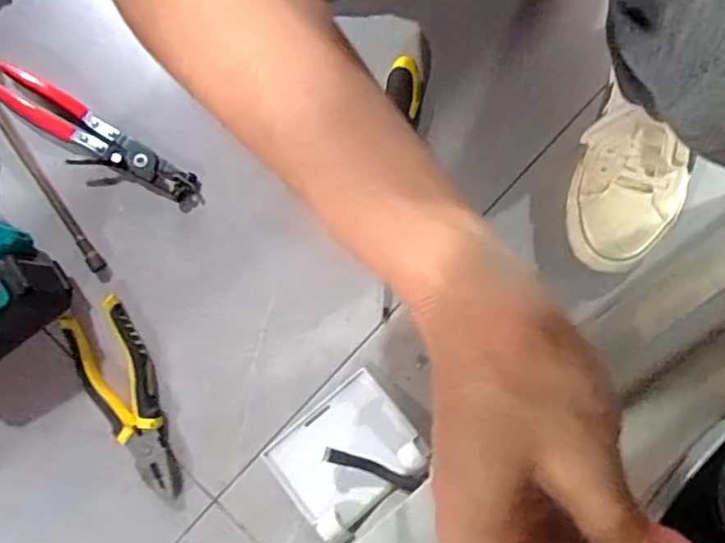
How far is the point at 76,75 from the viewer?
1.798 feet

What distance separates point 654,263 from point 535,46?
23.5 cm

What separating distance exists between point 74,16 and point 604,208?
0.525 metres

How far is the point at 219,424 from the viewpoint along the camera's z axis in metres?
0.542

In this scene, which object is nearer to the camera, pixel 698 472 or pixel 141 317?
pixel 698 472

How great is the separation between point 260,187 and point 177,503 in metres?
0.291

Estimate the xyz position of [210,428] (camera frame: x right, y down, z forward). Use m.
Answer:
(-0.132, 0.136, 0.540)

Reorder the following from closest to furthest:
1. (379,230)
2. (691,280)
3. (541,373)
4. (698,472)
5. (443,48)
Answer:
(541,373) → (379,230) → (698,472) → (691,280) → (443,48)

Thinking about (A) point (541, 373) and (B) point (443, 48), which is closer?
(A) point (541, 373)

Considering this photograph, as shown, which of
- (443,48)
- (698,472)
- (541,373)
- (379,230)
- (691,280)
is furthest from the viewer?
(443,48)

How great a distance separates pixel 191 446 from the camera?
0.536 m

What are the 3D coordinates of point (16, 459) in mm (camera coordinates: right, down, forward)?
(-287, 156, 520)

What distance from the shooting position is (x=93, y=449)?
53.7 centimetres

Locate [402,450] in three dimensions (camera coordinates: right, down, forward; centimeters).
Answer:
(3.5, 15.4, 53.1)

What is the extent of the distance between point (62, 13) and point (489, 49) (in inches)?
15.93

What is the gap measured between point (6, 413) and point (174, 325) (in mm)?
153

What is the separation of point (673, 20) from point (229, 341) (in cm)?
44.9

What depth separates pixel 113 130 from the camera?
550mm

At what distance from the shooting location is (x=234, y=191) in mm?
577

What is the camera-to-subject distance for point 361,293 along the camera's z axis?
560 millimetres

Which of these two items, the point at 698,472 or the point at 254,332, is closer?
the point at 698,472

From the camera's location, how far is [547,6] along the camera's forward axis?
0.580 meters

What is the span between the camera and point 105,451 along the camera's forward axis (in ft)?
1.774
